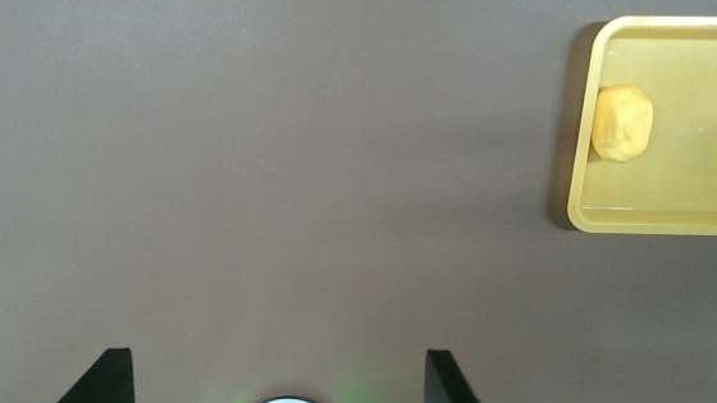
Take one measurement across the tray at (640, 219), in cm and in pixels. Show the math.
Real size ≈ 26.5 cm
Edges: (640, 15), (640, 233)
Size in the image = 233 − 15 = 218 px
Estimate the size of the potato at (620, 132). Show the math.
Real size ≈ 9.2 cm
Edges: (616, 162), (627, 85)
Size in the image = √((627 − 616)² + (162 − 85)²) = 78 px
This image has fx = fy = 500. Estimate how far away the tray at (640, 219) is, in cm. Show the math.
Distance from the camera = focal length × real size ÷ size in the image = 500 × 26.5 ÷ 218 = 60.8 cm
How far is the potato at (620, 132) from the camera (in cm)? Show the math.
Distance from the camera = focal length × real size ÷ size in the image = 500 × 9.2 ÷ 78 = 59.0 cm
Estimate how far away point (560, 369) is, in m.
0.698
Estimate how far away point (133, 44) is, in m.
0.616
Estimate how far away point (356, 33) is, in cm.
60.1
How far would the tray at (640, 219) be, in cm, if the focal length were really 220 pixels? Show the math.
Distance from the camera = focal length × real size ÷ size in the image = 220 × 26.5 ÷ 218 = 26.7 cm
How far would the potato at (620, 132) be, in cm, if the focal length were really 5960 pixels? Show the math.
Distance from the camera = focal length × real size ÷ size in the image = 5960 × 9.2 ÷ 78 = 703.0 cm
